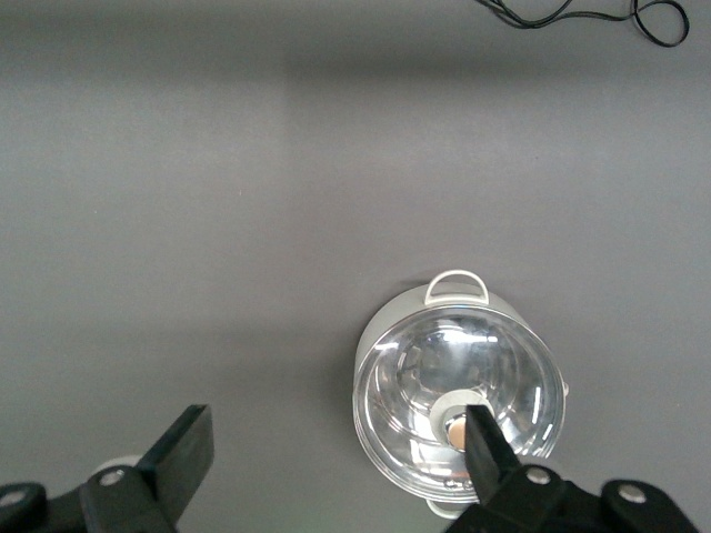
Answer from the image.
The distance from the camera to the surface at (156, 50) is 23 inches.
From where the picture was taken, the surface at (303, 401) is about 25 inches away.
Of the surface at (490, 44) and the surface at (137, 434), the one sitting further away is the surface at (137, 434).
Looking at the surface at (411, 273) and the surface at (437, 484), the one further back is the surface at (411, 273).
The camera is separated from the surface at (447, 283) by 21 inches.
